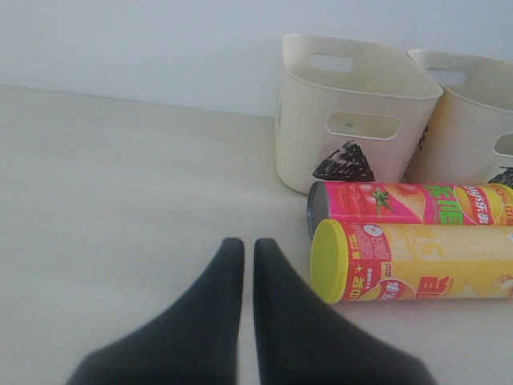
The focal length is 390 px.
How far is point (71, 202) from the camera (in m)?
0.416
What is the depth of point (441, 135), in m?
0.461
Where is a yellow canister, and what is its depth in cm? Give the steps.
Pixel: (361, 261)
Edge pixels: (411, 224), (411, 298)
Span in pixels = 298 - 224 = 74 px
Real span ~ 6.0 cm
Depth = focal length * real span / span in pixels = 390 * 6.0 / 74 = 31.6 cm
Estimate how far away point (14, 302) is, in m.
0.307
